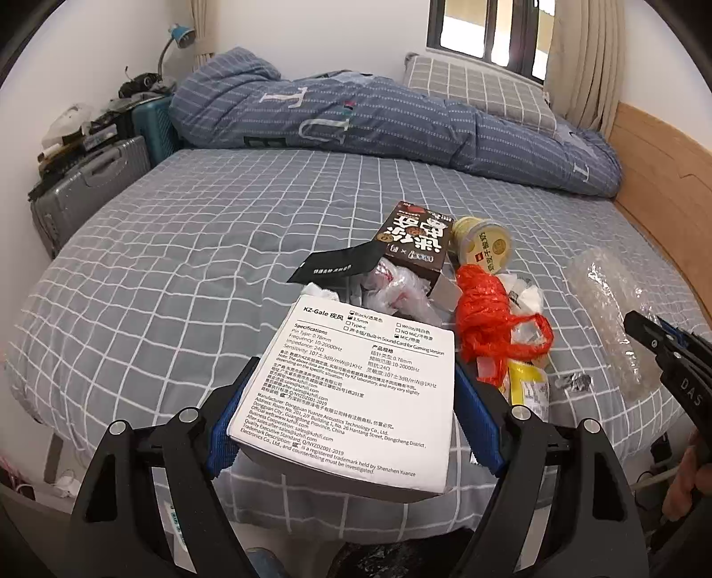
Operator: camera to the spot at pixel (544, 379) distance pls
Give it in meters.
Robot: Approx. 0.222 m.
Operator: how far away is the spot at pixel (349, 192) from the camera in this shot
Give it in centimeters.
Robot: Approx. 54.9 cm.
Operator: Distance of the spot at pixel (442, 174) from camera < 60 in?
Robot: Yes.
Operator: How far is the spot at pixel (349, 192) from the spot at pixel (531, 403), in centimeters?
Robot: Approx. 50.0 cm.
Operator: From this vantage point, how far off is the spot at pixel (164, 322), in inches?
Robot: Approx. 10.2 in.
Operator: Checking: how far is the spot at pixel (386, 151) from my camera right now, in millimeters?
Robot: Approx. 751 mm.
